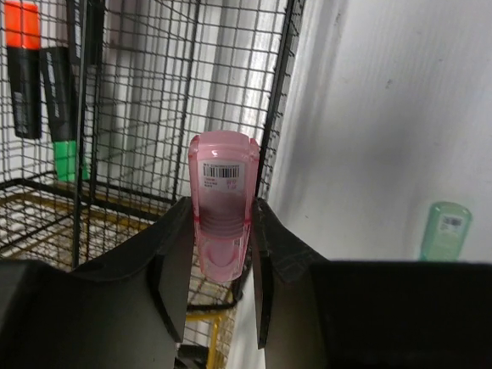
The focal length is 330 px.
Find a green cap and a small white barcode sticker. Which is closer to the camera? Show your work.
Green cap: pixel (64, 148), depth ~ 26.5 cm
Small white barcode sticker: pixel (221, 176), depth ~ 12.8 cm
Compare the depths: 12.8 < 26.5
Closer: small white barcode sticker
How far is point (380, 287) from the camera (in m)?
0.03
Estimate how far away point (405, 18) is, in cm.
23.5
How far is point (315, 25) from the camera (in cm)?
25.0
